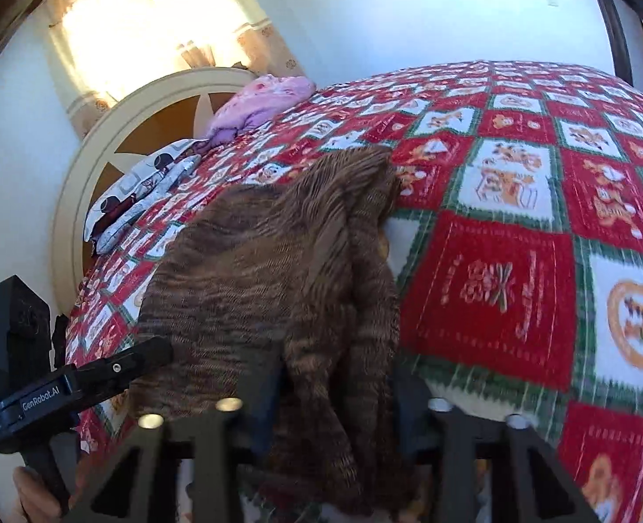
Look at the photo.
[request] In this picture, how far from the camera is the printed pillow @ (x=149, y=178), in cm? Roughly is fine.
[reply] 77
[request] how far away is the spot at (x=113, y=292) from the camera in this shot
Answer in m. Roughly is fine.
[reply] 0.33
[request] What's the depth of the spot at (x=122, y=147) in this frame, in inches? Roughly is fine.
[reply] 35
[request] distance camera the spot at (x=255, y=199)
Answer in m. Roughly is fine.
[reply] 0.19
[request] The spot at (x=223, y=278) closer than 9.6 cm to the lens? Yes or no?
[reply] No.
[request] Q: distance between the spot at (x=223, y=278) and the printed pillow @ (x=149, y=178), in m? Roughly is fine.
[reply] 0.88
